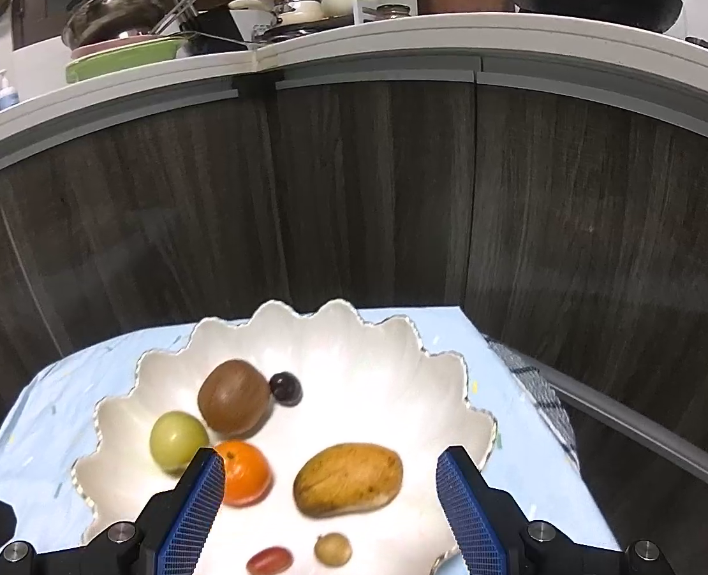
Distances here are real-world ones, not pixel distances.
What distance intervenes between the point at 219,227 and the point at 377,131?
0.308 m

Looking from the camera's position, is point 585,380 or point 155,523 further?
point 585,380

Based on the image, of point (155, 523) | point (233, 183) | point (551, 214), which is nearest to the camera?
point (155, 523)

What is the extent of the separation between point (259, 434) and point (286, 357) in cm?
7.3

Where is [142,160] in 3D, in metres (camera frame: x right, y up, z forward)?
(-0.298, 0.195, 0.491)

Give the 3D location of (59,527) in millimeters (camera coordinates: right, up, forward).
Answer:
(-238, -182, 203)

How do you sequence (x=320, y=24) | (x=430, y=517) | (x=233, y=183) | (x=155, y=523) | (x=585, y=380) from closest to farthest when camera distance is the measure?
(x=155, y=523)
(x=430, y=517)
(x=585, y=380)
(x=233, y=183)
(x=320, y=24)

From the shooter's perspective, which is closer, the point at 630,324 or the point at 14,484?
the point at 14,484

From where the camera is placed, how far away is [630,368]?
13.56 inches

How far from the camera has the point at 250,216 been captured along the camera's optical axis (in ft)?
2.180

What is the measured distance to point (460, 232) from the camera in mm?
454

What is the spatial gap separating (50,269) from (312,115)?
434mm

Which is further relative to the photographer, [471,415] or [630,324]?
[630,324]

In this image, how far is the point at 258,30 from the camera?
0.969 meters

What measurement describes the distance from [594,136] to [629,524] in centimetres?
49.9

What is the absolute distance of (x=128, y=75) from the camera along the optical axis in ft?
1.351

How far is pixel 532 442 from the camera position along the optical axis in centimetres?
27.5

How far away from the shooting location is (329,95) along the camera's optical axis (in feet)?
1.657

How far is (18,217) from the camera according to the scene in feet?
1.222

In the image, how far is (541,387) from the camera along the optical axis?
0.338 m

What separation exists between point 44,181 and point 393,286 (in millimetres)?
518

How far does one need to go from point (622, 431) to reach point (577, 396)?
75 millimetres

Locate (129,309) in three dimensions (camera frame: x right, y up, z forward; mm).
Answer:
(-349, -24, 541)
